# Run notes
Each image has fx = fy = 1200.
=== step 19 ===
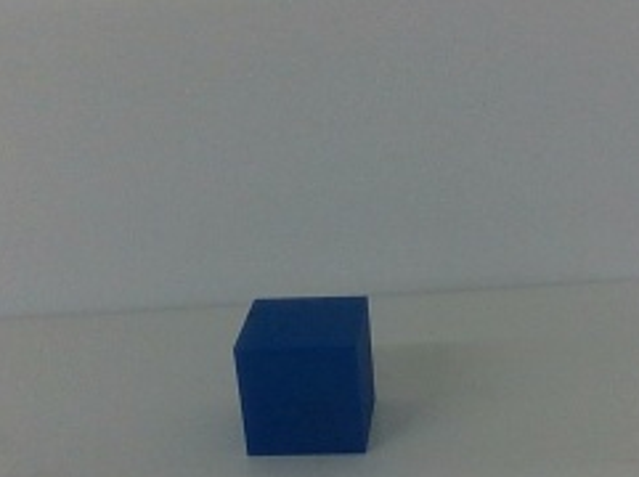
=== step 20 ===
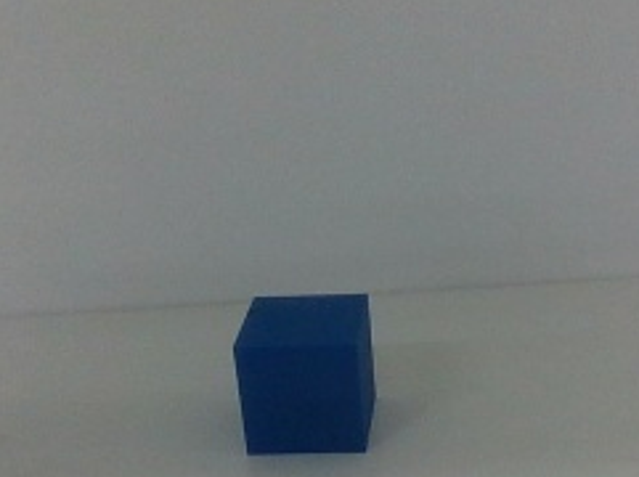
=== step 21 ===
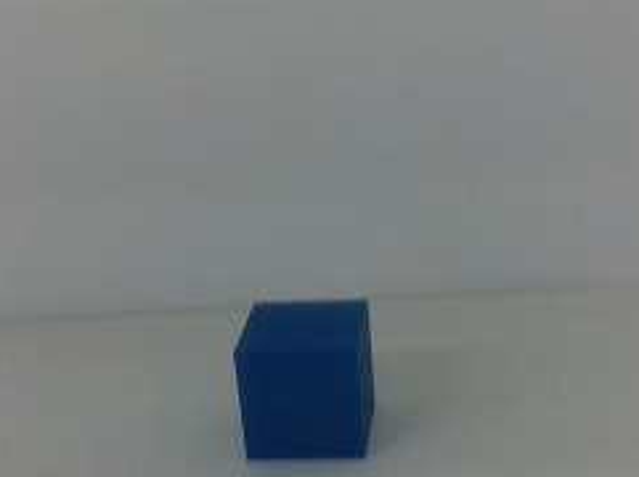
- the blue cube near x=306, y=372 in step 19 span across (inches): 2.1
